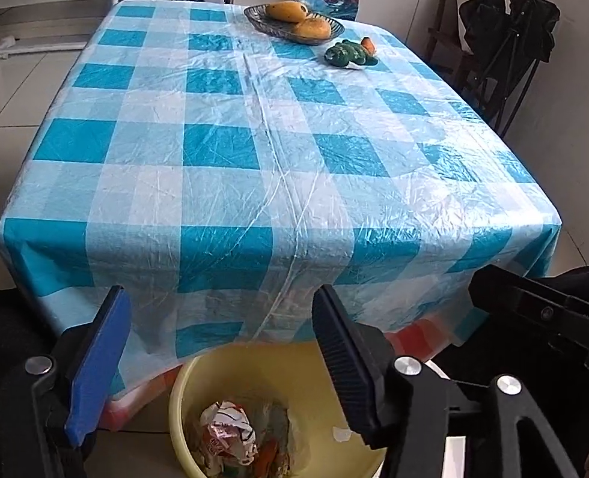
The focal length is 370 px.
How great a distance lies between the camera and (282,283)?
24.9 cm

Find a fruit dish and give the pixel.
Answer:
(294, 22)

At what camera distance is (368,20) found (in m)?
1.334

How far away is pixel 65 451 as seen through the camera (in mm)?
59

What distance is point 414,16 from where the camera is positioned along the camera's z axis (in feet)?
4.410

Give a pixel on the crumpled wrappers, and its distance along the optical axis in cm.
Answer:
(231, 433), 43.8 cm

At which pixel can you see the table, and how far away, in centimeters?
(252, 145), 27.8 centimeters

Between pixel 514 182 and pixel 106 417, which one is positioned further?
pixel 514 182

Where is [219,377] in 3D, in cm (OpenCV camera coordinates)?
(-8.9, 17.9, 44.6)

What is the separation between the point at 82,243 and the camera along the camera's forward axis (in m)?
0.186

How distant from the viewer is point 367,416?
0.074 m

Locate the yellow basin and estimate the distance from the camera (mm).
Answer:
[186,385], 319 mm

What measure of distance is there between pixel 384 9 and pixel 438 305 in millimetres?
1392

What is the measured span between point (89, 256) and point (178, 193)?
68 millimetres

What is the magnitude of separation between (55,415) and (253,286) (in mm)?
187

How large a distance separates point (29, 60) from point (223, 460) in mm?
1512

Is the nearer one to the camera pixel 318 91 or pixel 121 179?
pixel 121 179

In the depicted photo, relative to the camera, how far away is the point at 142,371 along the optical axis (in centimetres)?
28.6

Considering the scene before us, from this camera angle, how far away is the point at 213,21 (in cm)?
45.2

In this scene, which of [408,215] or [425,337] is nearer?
[408,215]

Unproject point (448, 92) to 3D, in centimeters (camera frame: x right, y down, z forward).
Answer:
(22.4, -19.3, 45.9)
